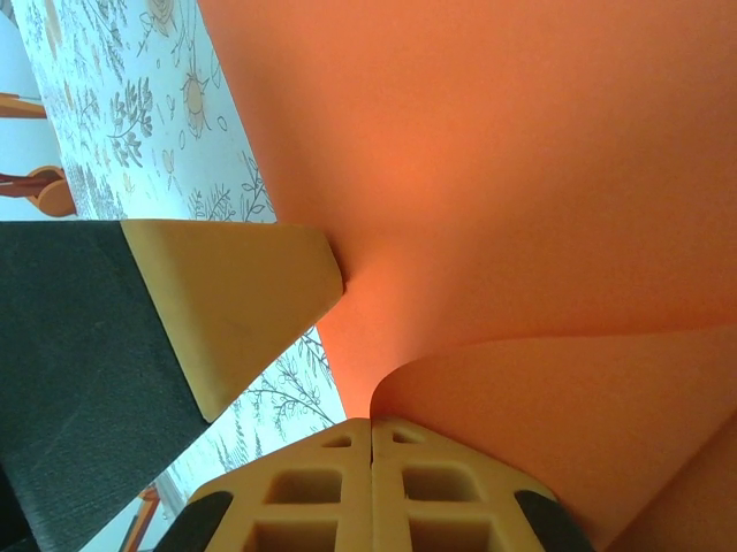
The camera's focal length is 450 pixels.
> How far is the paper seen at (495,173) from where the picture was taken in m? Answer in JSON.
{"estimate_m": 0.063}
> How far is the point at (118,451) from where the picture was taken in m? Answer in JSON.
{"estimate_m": 0.071}
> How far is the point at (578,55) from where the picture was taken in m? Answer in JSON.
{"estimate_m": 0.049}
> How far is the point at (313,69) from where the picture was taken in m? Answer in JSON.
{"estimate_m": 0.087}
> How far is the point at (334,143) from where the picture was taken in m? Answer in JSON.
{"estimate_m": 0.088}
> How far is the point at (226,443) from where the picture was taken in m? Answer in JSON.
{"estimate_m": 0.236}
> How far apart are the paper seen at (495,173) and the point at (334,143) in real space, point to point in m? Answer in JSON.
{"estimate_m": 0.037}
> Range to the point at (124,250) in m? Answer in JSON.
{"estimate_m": 0.068}
